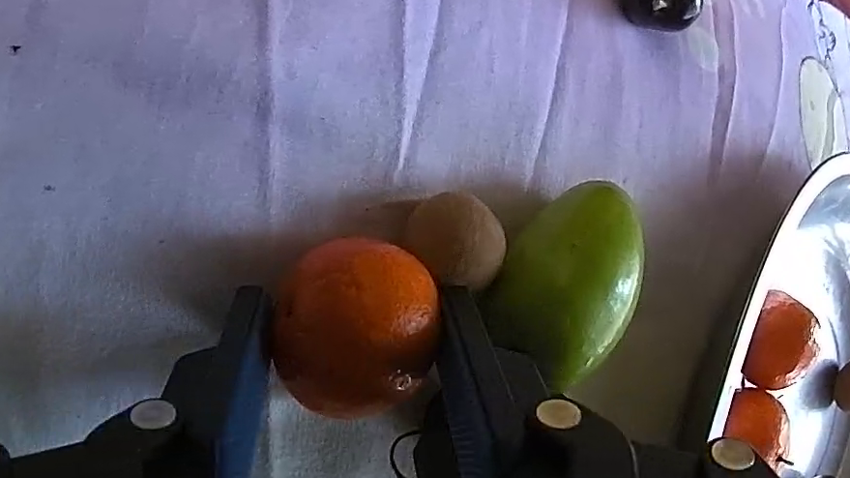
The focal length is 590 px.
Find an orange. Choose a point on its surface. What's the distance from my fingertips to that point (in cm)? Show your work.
Where the fingertips would meet: at (346, 307), depth ≈ 13.1 cm
Orange: at (358, 318), depth ≈ 10.3 cm
Ahead = object depth - fingertip depth = 10.3 - 13.1 = -2.8 cm
Right of the fingertips ≈ 0.2 cm
Down from the fingertips ≈ -0.5 cm
Distance = sqrt(ahead^2 + right^2 + down^2) = sqrt((-2.8)^2 + 0.2^2 + (-0.5)^2) = 2.9 cm
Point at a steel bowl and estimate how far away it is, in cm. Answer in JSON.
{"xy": [841, 253], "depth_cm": 20.6}
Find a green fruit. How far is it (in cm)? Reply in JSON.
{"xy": [562, 297], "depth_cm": 12.2}
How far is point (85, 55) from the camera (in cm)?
11.8
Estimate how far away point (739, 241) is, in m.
0.175
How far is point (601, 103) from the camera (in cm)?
16.4
